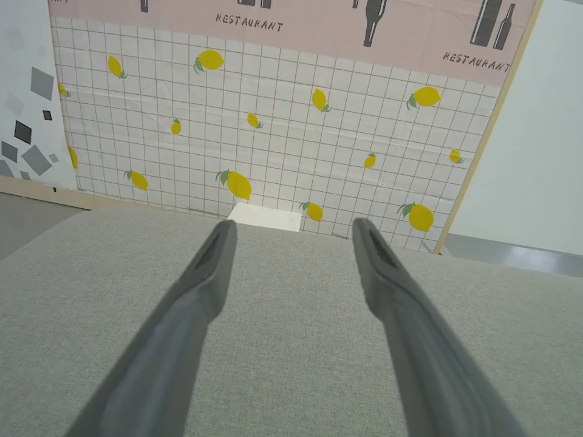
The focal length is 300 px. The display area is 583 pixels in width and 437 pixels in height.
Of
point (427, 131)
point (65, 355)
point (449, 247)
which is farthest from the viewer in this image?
point (449, 247)

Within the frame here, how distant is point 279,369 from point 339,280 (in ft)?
0.468

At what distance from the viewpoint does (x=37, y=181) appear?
3.320 feet

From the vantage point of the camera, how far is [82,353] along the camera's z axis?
0.240 metres

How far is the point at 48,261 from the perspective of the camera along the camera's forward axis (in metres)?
0.338

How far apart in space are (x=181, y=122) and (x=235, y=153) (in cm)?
18.4

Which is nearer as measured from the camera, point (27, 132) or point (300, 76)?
point (300, 76)

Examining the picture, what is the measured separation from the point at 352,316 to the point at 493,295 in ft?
0.685

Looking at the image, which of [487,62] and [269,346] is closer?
[269,346]

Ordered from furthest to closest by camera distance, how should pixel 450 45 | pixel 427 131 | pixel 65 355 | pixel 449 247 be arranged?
pixel 449 247, pixel 427 131, pixel 450 45, pixel 65 355

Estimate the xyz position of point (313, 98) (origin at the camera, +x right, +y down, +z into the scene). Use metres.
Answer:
(0.058, -0.333, 0.810)

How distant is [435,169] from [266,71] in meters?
0.556

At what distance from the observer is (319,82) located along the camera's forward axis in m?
0.789

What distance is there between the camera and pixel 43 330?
9.99 inches

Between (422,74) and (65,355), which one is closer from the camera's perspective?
(65,355)

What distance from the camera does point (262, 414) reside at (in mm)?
219

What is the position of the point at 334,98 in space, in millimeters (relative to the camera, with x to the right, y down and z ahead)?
(115, -331, 807)

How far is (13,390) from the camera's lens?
0.678 ft

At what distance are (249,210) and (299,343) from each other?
2.291 feet

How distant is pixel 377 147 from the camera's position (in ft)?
2.815

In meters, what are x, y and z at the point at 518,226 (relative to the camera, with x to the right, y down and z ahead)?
(0.852, 0.028, 1.126)

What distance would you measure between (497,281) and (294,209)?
631mm

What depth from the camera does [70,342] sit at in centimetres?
24.8
